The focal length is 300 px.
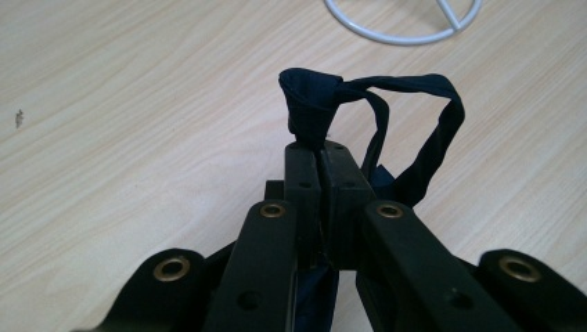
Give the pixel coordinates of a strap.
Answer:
[381,121]

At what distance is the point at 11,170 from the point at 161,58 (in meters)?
0.134

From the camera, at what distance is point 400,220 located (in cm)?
7.3

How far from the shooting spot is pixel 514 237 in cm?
18.6

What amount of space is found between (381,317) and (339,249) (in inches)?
0.85

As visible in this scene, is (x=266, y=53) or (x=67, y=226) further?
(x=266, y=53)

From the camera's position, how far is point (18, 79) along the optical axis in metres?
0.243

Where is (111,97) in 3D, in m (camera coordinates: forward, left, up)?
(0.233, 0.142, 0.054)

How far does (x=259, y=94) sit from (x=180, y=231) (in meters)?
0.113

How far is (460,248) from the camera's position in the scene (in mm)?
185

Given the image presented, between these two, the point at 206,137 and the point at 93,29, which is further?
the point at 93,29

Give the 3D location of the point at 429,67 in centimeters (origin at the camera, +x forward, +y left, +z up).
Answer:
(23.3, -10.6, 7.7)

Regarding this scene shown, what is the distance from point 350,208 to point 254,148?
0.453 feet

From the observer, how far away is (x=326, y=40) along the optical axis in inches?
9.67

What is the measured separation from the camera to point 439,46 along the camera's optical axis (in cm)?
23.9

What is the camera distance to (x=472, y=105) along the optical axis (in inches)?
8.63

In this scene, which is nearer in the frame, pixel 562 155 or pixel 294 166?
pixel 294 166

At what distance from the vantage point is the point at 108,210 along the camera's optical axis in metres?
0.200
